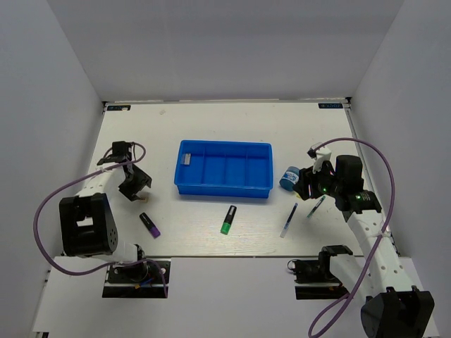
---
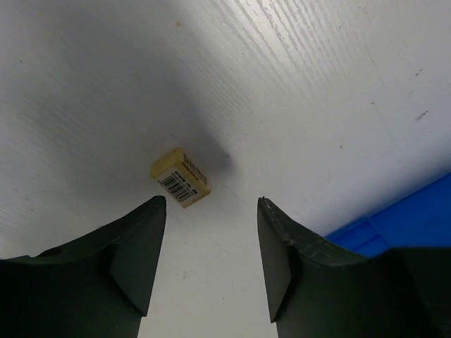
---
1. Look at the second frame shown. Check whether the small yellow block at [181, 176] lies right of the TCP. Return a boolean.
false
